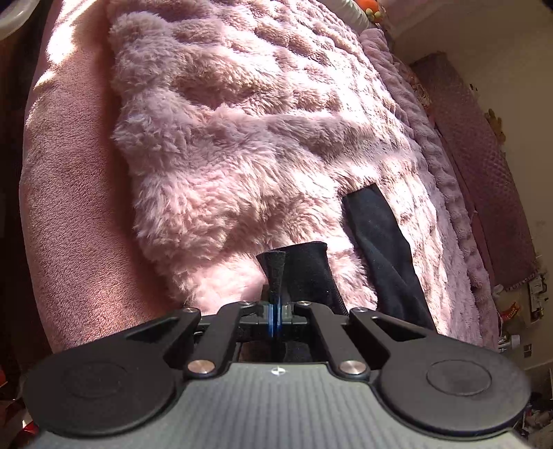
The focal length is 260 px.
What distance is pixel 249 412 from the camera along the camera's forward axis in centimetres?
4.5

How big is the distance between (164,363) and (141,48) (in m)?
0.220

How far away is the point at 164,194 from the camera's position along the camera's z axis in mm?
140

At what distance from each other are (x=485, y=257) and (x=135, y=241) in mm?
1996

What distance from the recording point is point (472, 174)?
1461 mm

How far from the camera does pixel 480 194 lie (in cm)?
144.7

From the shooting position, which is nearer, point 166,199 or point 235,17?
point 166,199

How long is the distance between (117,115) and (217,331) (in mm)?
178

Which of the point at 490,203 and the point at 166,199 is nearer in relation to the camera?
the point at 166,199

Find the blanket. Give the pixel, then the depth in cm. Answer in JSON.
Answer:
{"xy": [241, 137], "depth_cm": 19.1}

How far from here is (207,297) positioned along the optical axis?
14.2 cm

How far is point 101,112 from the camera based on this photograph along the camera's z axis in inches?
5.90

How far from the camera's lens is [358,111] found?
15.44 inches

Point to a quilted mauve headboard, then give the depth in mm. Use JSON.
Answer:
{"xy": [484, 172], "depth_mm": 1411}

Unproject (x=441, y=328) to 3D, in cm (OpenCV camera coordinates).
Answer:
(29.1, 17.3, 36.4)

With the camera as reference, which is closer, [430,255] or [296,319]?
[296,319]

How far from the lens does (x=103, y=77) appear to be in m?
0.155

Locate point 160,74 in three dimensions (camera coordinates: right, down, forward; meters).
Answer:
(-0.088, -0.118, 0.154)

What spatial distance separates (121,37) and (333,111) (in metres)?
0.286
